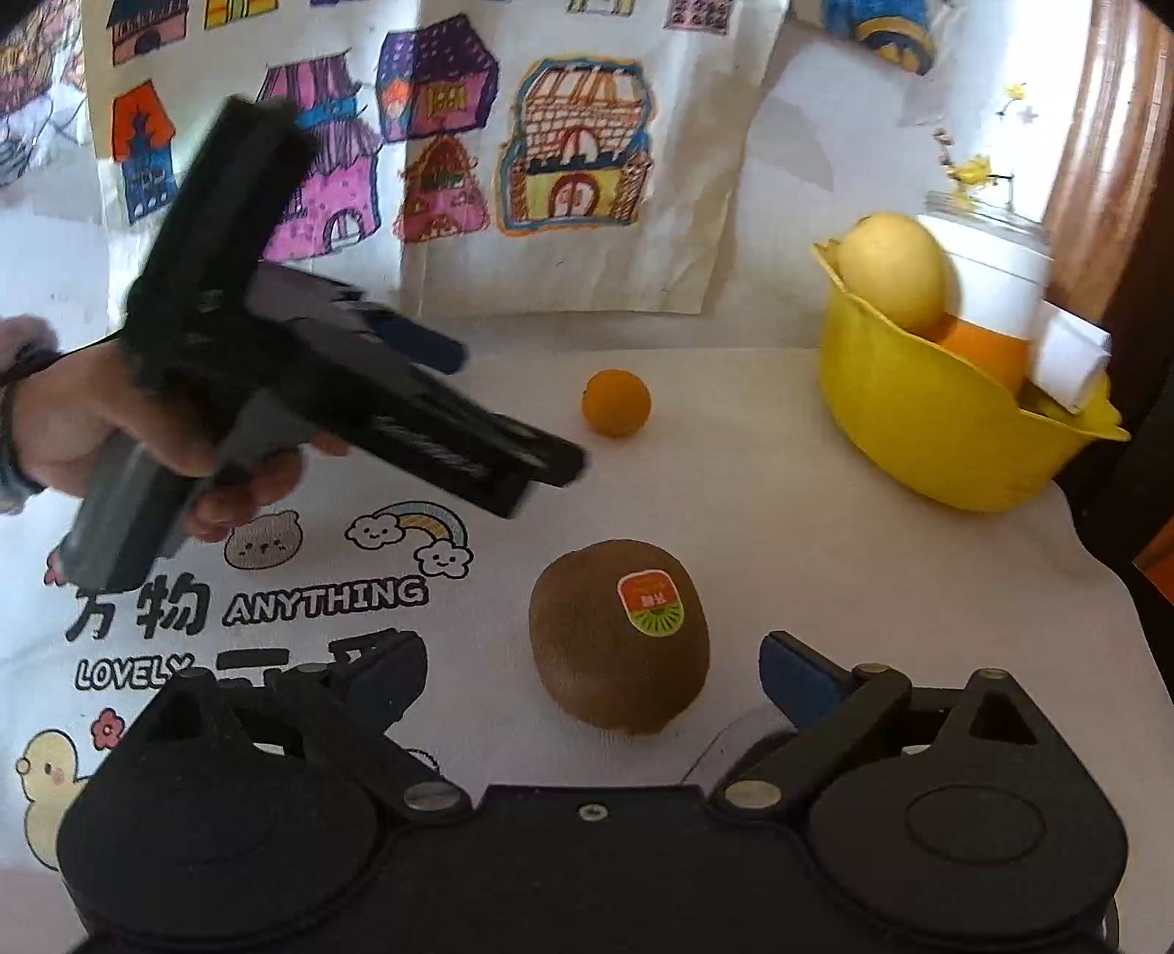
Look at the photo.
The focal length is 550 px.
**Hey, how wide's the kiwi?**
5.5 centimetres

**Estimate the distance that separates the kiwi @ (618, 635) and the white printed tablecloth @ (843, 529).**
15.5 centimetres

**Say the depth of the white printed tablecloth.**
25.1 centimetres

